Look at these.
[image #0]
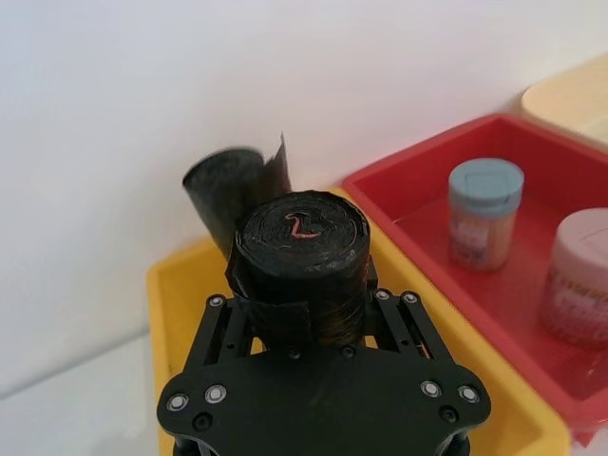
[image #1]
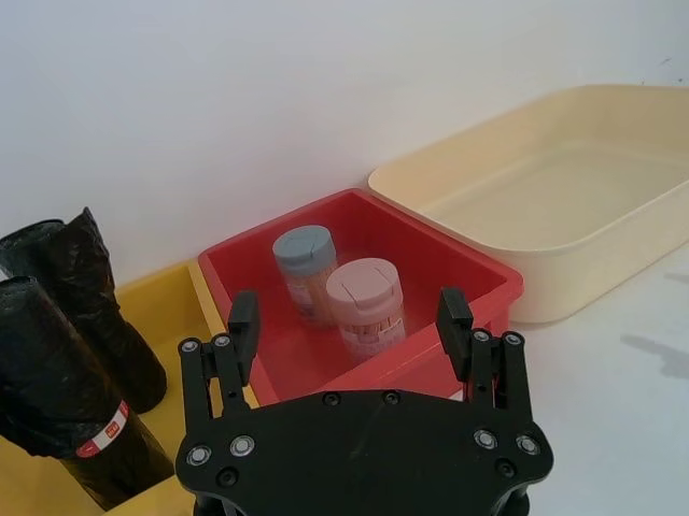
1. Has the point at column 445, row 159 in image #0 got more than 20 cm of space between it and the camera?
Yes.
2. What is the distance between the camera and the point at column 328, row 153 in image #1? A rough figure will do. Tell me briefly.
It's roughly 45 cm from the lens.
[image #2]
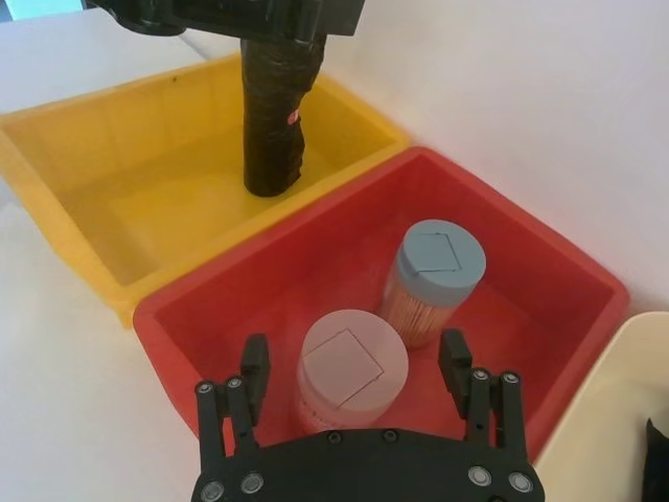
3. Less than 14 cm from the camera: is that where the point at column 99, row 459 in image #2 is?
No.
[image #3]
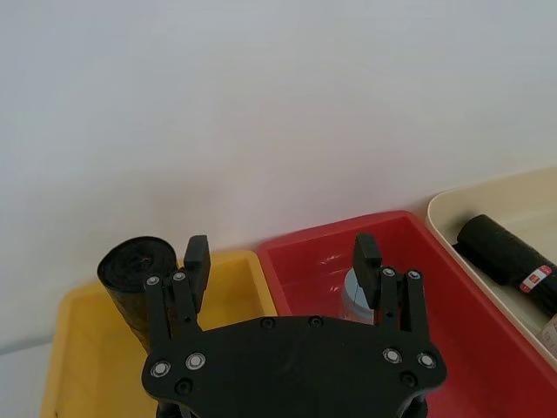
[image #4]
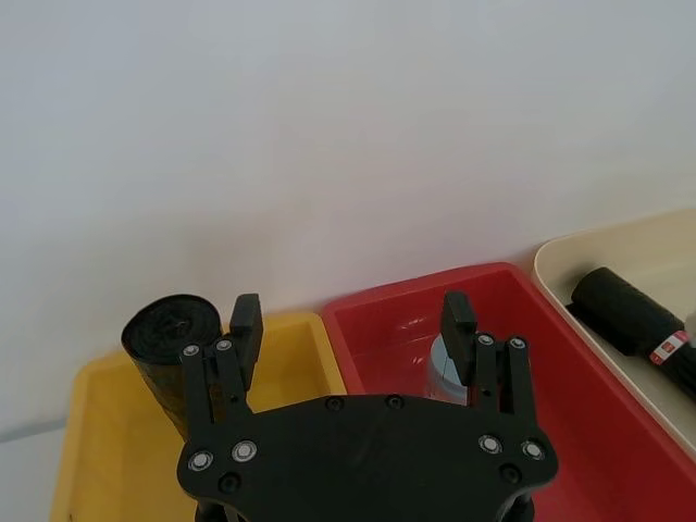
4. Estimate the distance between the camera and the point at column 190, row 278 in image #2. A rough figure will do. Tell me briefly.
Its depth is about 23 cm.
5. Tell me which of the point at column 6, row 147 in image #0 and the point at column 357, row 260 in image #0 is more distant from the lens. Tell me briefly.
The point at column 6, row 147 in image #0 is further.
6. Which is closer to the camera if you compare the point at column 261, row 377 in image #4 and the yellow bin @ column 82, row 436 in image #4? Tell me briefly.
The yellow bin @ column 82, row 436 in image #4 sits closer.
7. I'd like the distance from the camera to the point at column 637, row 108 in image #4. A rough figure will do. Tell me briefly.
32 cm, roughly.
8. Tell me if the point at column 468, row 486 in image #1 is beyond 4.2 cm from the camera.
Yes.
